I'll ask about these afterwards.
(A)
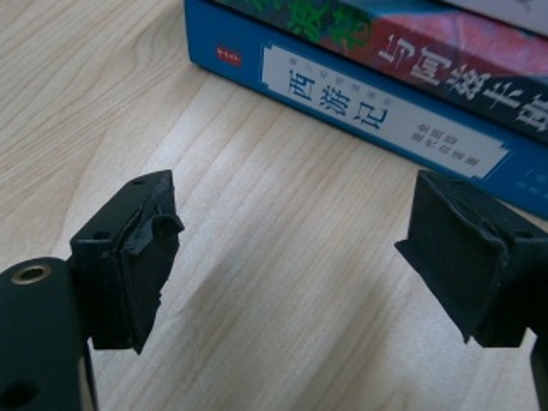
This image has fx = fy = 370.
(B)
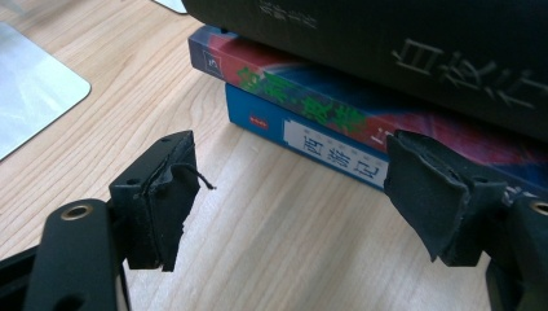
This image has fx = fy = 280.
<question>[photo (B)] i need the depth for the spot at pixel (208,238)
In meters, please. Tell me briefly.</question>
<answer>0.132 m from the camera.</answer>
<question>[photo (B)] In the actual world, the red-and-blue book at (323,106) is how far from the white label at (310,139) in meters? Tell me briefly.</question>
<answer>Roughly 0.025 m.</answer>
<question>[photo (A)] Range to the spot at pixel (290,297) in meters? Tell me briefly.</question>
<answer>Around 0.114 m.</answer>
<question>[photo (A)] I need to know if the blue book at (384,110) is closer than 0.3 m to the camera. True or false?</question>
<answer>True</answer>
